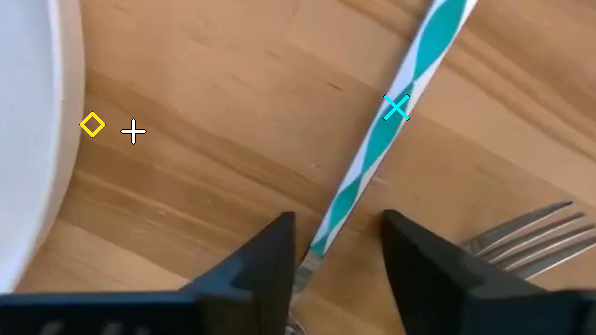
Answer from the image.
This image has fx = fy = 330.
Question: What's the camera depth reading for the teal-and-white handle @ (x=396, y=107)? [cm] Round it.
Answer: The teal-and-white handle @ (x=396, y=107) sits about 9 centimetres away.

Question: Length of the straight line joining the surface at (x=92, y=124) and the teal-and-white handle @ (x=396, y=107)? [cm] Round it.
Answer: They're about 10 centimetres apart.

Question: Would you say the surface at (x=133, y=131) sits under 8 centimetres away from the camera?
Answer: No

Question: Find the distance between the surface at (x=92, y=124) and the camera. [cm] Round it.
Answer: The depth is 11 centimetres.

